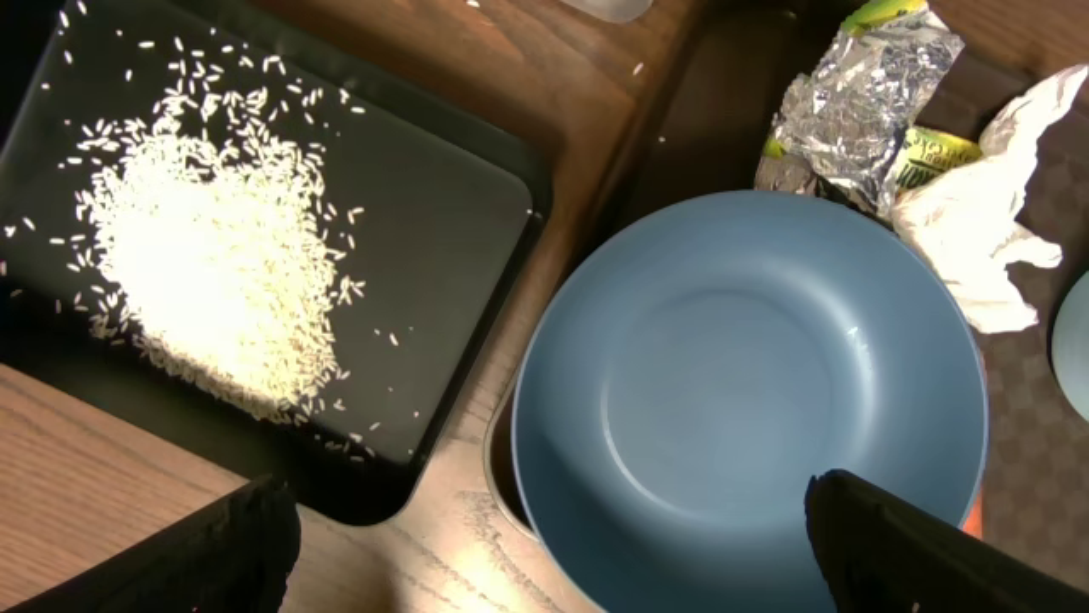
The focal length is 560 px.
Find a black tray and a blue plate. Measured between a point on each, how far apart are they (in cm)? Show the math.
Black tray: at (444, 177), depth ≈ 27.3 cm
Blue plate: at (754, 358), depth ≈ 27.7 cm
Offset across the image ≈ 17.8 cm
Depth offset = 27.7 - 27.3 = 0.4 cm
Straight-line distance = √(offset across the image² + depth offset²) = √(17.8² + 0.4²) = 17.8 cm
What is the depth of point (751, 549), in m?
0.279
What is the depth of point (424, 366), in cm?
27.9
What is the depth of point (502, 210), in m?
0.274
